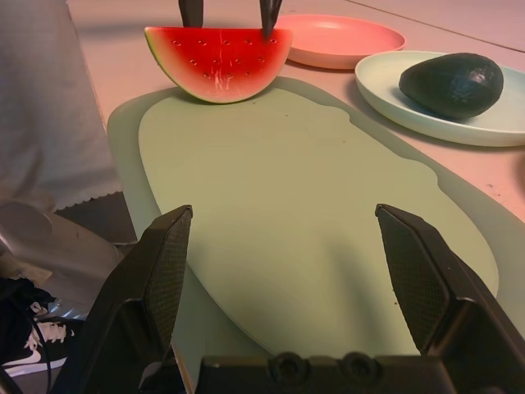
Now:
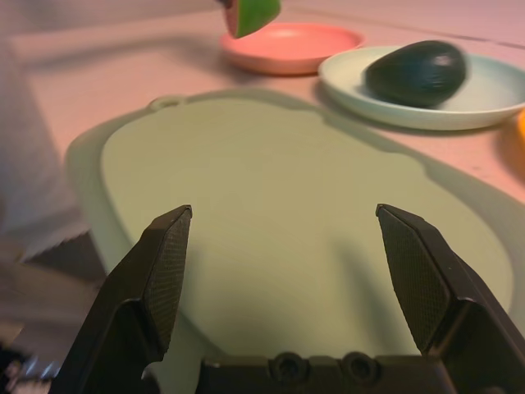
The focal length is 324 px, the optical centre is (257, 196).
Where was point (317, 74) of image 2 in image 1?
[353, 71]
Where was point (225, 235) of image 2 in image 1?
[241, 214]
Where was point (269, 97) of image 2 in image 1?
[302, 89]
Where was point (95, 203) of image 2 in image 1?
[130, 170]
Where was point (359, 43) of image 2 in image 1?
[401, 45]
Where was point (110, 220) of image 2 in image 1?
[141, 186]
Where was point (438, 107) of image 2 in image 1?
[465, 122]
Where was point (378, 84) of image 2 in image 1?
[411, 91]
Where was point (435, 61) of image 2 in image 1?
[471, 76]
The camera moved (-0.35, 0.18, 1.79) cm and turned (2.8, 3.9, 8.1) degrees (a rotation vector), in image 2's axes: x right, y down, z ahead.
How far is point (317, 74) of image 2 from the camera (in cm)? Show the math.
Same point in image 1: (353, 71)
Lens distortion: small
Corrected for the turn = (353, 71) rotated by (-2.8, -3.9, -8.1) degrees = (311, 80)
Disparity in x = 311 − 317 = -6 px, too small to triangulate
Depth ≈ 39.8 cm
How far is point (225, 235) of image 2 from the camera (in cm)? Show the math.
Same point in image 1: (241, 214)
Lens distortion: small
Corrected for the turn = (241, 214) rotated by (-2.8, -3.9, -8.1) degrees = (223, 234)
Disparity in x = 223 − 225 = -2 px, too small to triangulate
Depth ≈ 18.6 cm
